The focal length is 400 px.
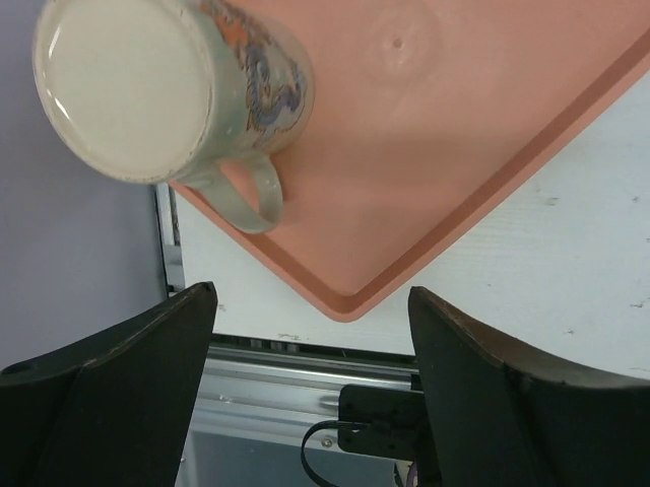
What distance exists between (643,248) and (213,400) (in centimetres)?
38.0

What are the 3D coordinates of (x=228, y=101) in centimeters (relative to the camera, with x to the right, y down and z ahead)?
(-3.5, -5.4, 14.8)

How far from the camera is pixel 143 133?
0.479ft

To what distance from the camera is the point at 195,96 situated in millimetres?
140

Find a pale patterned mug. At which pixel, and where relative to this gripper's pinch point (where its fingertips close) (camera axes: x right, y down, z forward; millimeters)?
(174, 91), offset (-48, -72, -9)

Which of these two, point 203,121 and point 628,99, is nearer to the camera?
point 203,121

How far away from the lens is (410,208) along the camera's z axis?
0.280 meters

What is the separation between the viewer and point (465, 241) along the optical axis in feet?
0.970

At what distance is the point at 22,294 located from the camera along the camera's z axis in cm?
24.9

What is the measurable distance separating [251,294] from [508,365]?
11.20 inches

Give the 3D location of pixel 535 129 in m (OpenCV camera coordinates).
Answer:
(0.134, -0.075, 0.250)

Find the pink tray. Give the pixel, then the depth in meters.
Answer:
(427, 133), 0.263 meters

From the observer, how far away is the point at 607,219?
27.3 cm

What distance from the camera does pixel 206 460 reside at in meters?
0.418

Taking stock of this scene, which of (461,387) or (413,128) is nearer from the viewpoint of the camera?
(461,387)

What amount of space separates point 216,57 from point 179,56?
0.013m

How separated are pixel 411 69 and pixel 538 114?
3.30 inches

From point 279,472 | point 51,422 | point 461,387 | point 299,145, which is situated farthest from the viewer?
point 279,472

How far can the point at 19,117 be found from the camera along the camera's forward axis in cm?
23.5
